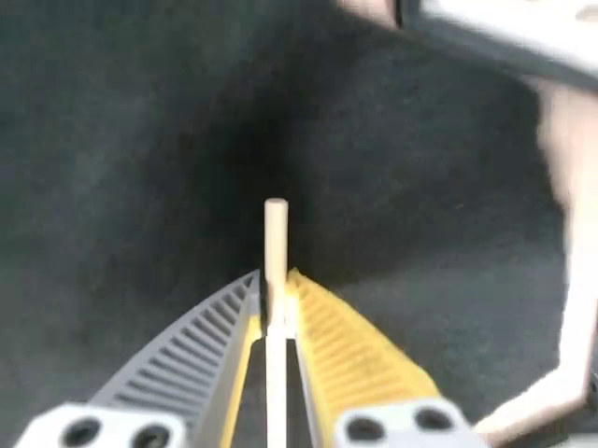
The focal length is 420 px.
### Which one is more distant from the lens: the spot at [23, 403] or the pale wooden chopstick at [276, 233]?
The spot at [23, 403].

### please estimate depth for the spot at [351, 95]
11.2 centimeters.

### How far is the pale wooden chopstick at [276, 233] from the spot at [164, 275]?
4.0 centimeters.

